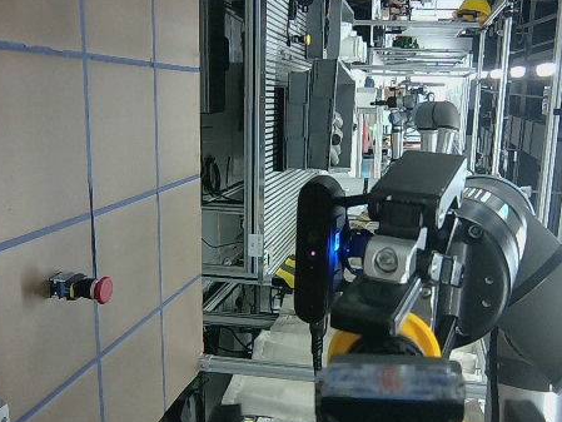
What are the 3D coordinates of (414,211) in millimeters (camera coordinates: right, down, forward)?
(52, 0, 220)

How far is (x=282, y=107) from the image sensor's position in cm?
218.8

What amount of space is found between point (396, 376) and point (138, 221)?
3.265 feet

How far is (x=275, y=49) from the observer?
2.076 m

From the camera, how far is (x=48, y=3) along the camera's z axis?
2.613 feet

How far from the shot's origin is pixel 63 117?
33.21 inches

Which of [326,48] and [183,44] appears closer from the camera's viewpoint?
[183,44]

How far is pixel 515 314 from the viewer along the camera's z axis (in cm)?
39.3

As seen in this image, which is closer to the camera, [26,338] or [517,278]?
[517,278]

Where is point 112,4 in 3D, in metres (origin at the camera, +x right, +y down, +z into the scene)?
(-0.268, -0.329, 0.951)

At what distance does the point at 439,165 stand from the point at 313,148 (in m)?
1.950

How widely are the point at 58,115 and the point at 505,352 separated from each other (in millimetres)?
658

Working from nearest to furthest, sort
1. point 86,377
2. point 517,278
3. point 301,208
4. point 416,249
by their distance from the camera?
point 416,249
point 301,208
point 517,278
point 86,377

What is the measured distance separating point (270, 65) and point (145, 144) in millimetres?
1017

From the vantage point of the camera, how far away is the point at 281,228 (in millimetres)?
2327

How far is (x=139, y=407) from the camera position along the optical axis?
1.144 m

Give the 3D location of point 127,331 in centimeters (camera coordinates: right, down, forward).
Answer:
(-27.8, 21.8, 107.7)

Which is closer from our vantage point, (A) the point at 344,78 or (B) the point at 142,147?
(B) the point at 142,147

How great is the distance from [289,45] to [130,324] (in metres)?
1.480

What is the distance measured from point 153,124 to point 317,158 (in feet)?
3.696

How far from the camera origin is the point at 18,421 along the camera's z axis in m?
0.790

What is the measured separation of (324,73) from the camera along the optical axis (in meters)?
2.144

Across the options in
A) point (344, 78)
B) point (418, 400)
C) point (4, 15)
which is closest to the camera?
point (418, 400)
